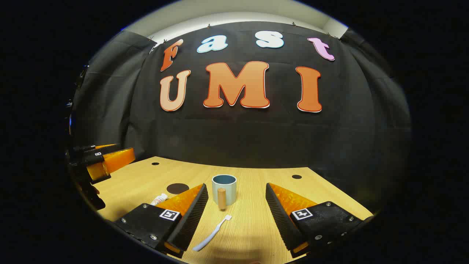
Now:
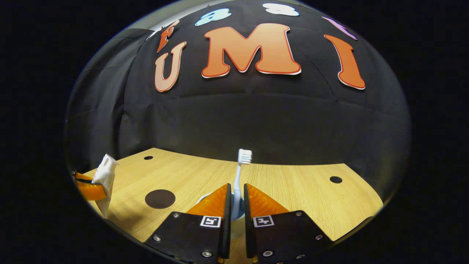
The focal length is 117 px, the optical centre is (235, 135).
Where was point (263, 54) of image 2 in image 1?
[246, 92]
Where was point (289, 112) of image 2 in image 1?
[260, 132]
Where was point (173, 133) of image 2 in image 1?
[176, 145]
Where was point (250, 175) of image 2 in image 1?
[234, 176]
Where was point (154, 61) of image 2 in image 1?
[158, 80]
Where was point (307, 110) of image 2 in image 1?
[273, 130]
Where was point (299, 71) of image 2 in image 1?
[268, 105]
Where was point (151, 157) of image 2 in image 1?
[157, 163]
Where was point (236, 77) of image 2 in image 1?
[227, 108]
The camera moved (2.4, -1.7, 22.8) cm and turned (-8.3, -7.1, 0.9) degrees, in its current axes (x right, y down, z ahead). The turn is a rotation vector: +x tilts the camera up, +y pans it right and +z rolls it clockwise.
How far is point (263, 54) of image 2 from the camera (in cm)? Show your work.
Match in image 1: (246, 92)
Lens distortion: too large to triangulate
Depth: about 32.5 cm
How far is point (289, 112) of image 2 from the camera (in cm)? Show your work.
Match in image 1: (260, 132)
Lens distortion: too large to triangulate
Depth: about 38.4 cm
